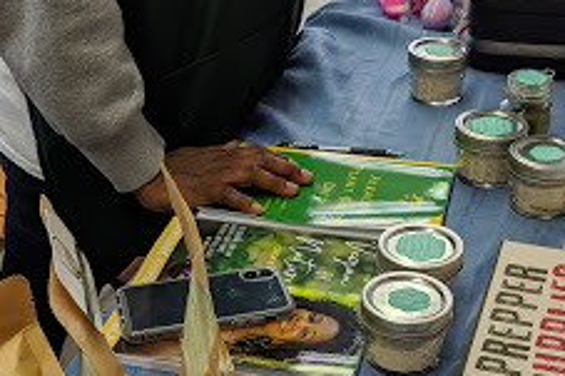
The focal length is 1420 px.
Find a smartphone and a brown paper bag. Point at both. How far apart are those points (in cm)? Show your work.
Smartphone: at (225, 295), depth ~ 114.0 cm
Brown paper bag: at (205, 369), depth ~ 96.1 cm
Offset across the image ~ 4.8 cm
Depth offset = 114.0 - 96.1 = 17.9 cm
Total distance = sqrt(offset across the image**2 + depth offset**2) = sqrt(4.8**2 + 17.9**2) = 18.5 cm
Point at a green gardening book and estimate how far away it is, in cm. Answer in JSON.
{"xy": [354, 195], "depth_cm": 128.1}
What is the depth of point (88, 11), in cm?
116.9
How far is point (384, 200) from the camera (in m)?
1.274
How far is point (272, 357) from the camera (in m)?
1.096
